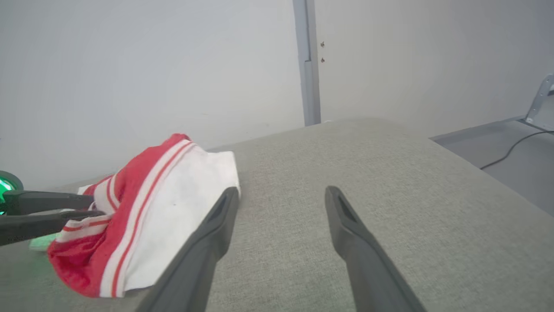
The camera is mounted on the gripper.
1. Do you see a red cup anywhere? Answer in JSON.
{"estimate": false}
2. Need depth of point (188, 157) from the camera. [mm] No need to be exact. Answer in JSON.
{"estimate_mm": 244}
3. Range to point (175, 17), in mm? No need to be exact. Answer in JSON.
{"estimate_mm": 445}
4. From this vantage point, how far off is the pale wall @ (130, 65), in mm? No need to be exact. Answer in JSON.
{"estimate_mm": 465}
